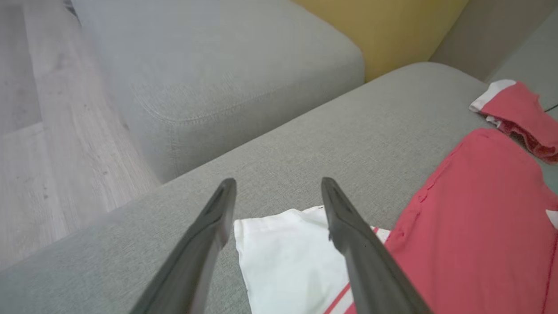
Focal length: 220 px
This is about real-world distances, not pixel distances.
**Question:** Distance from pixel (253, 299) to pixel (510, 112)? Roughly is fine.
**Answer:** About 48 centimeters.

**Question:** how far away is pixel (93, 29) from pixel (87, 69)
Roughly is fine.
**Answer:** About 54 centimeters.

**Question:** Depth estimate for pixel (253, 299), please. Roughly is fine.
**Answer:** About 18 centimeters.

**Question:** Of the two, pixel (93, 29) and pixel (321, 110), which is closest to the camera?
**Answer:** Pixel (321, 110).

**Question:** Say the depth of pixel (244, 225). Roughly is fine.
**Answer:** About 22 centimeters.

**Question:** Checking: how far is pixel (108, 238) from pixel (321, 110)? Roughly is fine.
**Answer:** About 34 centimeters.

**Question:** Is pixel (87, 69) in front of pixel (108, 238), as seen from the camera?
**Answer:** No.

